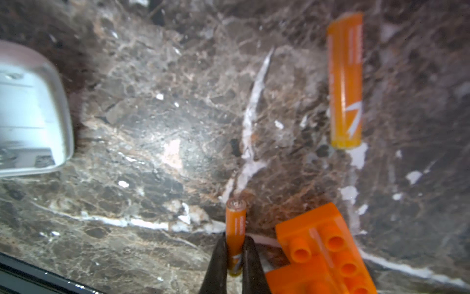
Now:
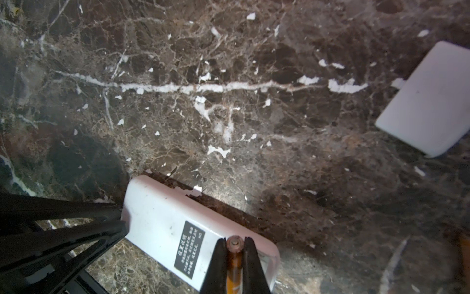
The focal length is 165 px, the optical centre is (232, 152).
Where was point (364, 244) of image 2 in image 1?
[220, 76]
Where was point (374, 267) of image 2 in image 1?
[235, 107]
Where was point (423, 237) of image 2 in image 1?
[288, 46]
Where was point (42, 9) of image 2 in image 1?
out of view
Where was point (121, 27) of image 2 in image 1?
out of view
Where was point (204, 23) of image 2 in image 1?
out of view
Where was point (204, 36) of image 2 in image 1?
out of view
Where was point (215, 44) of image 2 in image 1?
out of view
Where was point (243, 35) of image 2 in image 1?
out of view
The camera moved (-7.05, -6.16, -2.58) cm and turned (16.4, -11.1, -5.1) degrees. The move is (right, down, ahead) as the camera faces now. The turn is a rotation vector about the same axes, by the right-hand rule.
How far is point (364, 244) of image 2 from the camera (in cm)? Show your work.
Match in image 1: (220, 76)
Lens distortion: small, but non-square pixels can throw off triangulation
Depth by eye ~ 10.2 cm
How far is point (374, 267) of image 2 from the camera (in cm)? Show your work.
Match in image 1: (235, 107)
Lens distortion: small, but non-square pixels can throw off triangulation
Depth by eye ~ 10.0 cm
